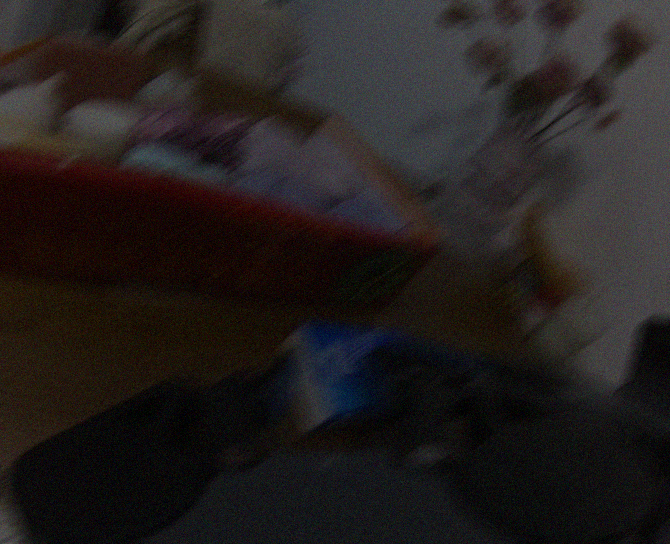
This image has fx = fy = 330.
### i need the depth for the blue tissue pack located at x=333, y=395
138 millimetres

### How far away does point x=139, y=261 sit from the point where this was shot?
130 millimetres

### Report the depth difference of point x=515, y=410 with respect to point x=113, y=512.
45 millimetres

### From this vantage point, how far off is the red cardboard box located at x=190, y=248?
137 millimetres

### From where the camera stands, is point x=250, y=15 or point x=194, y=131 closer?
point x=194, y=131

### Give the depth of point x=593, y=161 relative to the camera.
500 millimetres

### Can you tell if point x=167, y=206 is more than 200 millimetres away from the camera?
no

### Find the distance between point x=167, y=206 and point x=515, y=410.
138 millimetres

